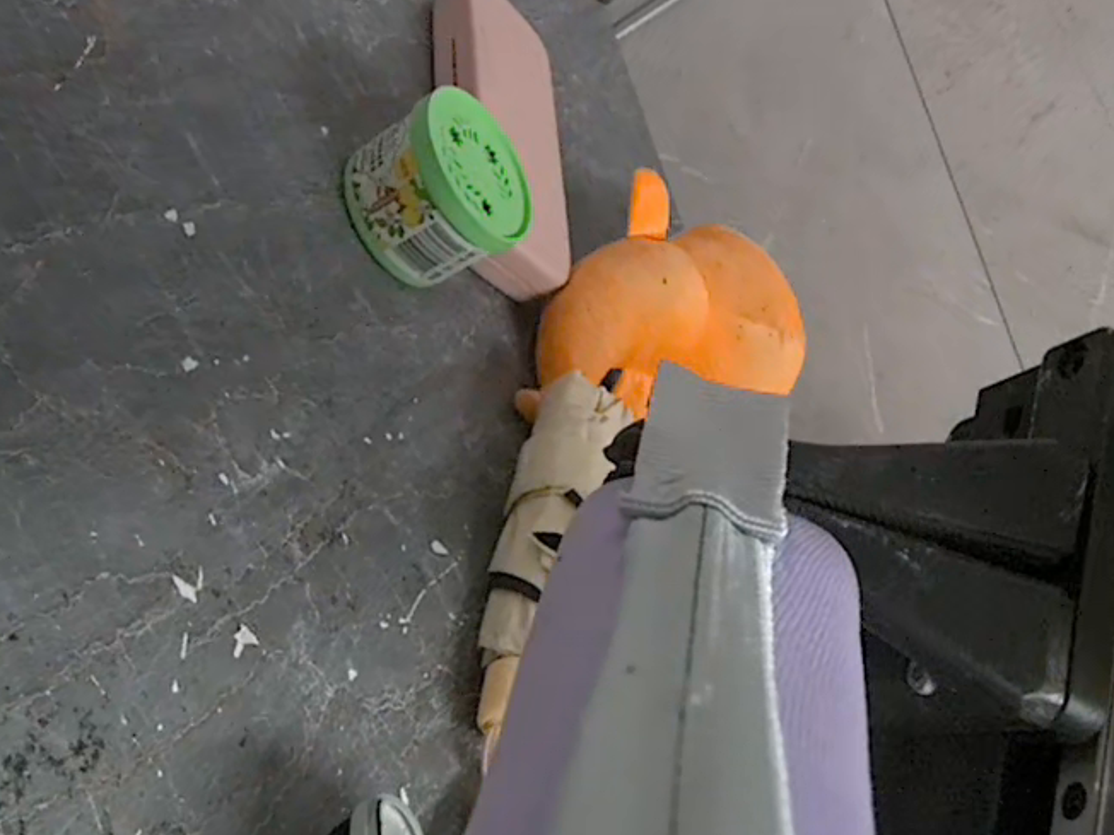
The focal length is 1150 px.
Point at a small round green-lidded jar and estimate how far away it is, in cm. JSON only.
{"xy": [438, 202], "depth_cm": 47.0}
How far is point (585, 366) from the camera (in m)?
0.580
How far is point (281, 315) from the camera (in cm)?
43.3
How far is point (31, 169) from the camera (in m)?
0.357
